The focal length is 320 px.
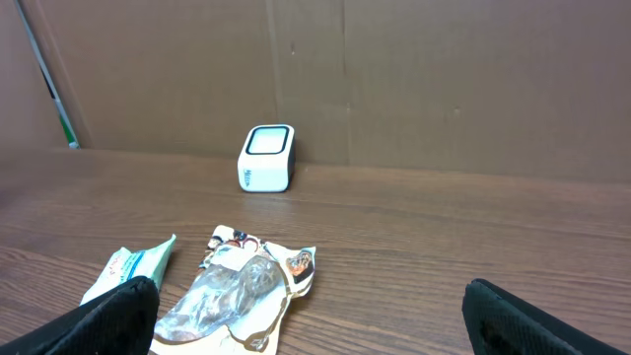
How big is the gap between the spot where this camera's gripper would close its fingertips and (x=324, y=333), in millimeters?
233

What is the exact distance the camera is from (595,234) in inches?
15.78

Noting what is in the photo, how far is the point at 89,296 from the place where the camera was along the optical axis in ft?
1.102

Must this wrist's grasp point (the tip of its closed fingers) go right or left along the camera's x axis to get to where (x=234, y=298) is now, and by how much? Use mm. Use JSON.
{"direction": "left", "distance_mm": 77}

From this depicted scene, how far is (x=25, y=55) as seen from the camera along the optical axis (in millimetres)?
879

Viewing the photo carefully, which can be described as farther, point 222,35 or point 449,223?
point 222,35

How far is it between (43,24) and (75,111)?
22.8cm

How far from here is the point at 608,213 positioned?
0.441 metres

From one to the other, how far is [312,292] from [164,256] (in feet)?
0.594

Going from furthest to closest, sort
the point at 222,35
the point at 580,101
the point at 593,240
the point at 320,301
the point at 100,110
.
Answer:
the point at 100,110, the point at 222,35, the point at 580,101, the point at 593,240, the point at 320,301

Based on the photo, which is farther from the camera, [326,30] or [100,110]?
[100,110]

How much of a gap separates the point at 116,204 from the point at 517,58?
0.716 meters

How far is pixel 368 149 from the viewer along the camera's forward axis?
2.091 feet

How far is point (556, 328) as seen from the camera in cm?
6.3

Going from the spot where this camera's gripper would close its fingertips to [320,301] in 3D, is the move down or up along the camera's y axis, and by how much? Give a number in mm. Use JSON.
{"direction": "down", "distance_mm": 96}

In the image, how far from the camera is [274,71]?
63.6 centimetres

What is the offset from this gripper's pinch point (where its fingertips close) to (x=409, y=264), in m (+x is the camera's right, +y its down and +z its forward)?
(0.115, 0.070, 0.282)

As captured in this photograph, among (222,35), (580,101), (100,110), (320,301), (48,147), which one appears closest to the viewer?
(320,301)

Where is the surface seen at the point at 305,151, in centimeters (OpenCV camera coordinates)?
(-1.6, -5.3, 68.8)

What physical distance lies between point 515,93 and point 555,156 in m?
0.130

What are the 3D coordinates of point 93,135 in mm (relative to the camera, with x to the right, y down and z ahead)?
(-644, -119, 930)

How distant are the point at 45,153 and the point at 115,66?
14.14 inches

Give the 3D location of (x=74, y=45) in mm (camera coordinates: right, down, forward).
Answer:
(-606, -332, 805)

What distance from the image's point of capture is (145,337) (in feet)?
0.291

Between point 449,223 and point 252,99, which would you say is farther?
point 252,99

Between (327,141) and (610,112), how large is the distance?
18.04 inches

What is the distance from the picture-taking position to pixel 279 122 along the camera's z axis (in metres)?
0.681
